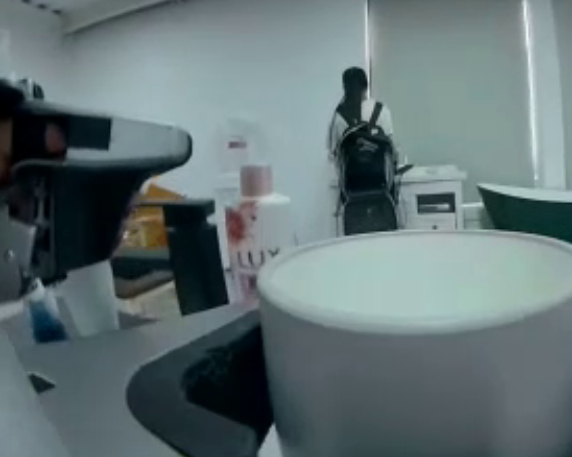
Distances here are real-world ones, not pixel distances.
How far is point x=151, y=61 to point x=193, y=63?
=> About 0.67 m
What's the depth to point x=550, y=59?
=> About 2.02 m
Assess if point x=510, y=109 is at a larger distance from the camera than point x=247, y=259.
=> Yep
Estimate the real-world distance between point x=533, y=84 and point x=247, y=259.
=> About 3.35 m
distance camera point x=151, y=61
=> About 3.74 m
